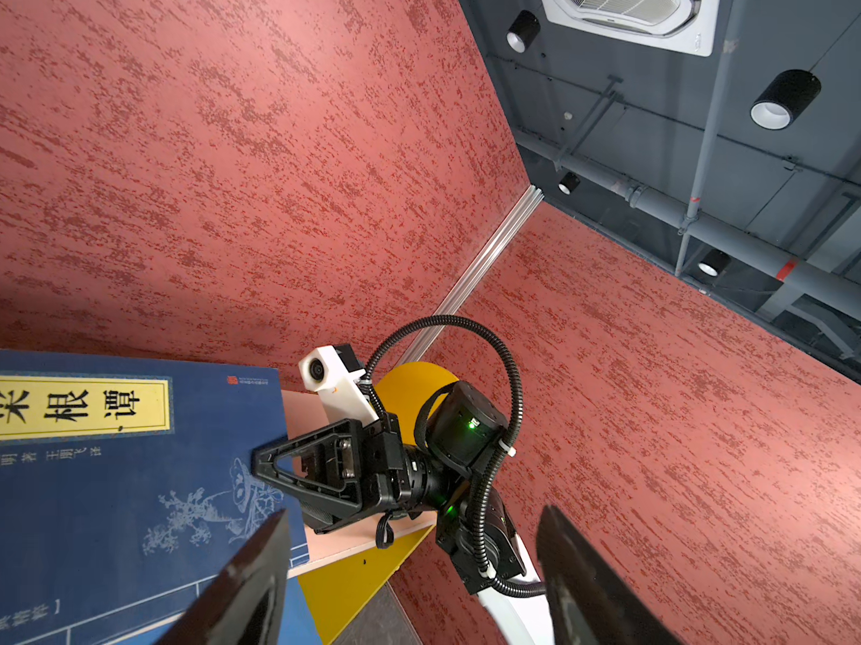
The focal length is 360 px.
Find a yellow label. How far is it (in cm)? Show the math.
Pixel: (25, 408)
Edges: (36, 377), (39, 438)
Size in pixels = √((39 - 36)² + (438 - 377)²) = 61 px
Actual size ≈ 2.9 cm
Depth = focal length · actual size / size in pixels = 360 · 2.9 / 61 = 17.1 cm
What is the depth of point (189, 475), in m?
0.212
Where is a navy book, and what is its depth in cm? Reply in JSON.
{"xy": [82, 495], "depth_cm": 17.6}
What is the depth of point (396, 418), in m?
0.300
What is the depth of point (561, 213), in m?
0.929
